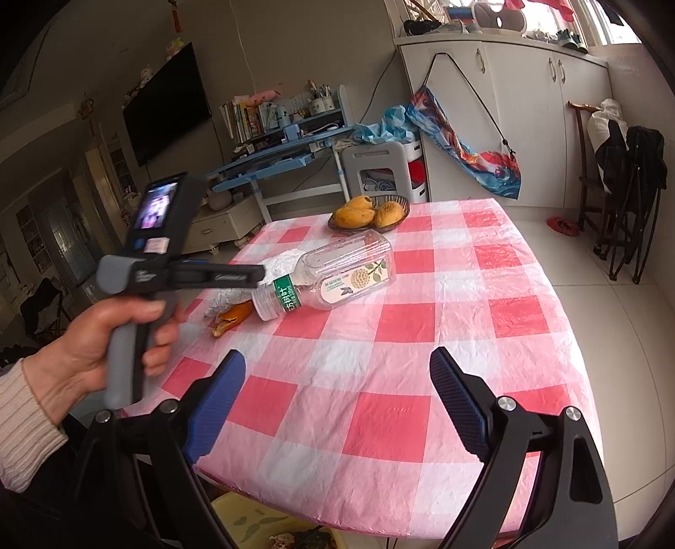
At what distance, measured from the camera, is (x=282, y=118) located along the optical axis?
1340 mm

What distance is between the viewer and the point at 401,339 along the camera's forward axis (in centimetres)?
23.1

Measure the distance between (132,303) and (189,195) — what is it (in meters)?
0.10

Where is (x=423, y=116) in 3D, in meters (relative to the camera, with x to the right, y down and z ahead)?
(0.396, -0.763, 0.963)

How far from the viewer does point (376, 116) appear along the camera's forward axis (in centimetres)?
125.3

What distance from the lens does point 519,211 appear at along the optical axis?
1.10 m

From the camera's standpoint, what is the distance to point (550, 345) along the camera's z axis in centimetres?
16.3

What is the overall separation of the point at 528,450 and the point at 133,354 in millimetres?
255

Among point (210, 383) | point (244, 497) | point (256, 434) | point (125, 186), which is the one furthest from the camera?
point (125, 186)

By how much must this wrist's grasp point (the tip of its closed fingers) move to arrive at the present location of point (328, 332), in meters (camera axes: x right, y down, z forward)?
(-0.011, 0.014, 0.135)

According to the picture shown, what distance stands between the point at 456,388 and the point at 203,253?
7.034 ft

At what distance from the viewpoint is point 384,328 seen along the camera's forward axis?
9.77 inches

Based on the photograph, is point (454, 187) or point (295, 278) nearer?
point (295, 278)

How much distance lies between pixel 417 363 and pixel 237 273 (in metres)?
0.17

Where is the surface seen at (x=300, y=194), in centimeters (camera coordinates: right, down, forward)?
(-22.1, -53.6, 148.6)

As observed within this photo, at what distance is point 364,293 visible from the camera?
0.989 feet

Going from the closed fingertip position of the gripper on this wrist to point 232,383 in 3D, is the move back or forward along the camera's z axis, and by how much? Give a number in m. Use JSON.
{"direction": "back", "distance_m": 0.034}

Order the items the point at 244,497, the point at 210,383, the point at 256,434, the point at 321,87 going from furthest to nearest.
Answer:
the point at 321,87 > the point at 256,434 > the point at 244,497 > the point at 210,383

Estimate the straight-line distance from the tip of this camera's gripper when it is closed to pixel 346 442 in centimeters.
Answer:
8.5

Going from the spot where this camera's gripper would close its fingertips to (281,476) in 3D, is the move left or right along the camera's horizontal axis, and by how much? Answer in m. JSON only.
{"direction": "left", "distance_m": 0.042}

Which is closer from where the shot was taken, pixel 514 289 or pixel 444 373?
pixel 444 373

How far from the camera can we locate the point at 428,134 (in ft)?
3.32

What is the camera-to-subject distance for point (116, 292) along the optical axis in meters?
0.14

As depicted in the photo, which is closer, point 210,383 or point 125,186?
point 210,383

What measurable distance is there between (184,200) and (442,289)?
10.57 inches

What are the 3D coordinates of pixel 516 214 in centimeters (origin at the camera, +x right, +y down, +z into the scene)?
(96.0, -36.8, 111.7)

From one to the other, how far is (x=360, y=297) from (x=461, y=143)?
1100mm
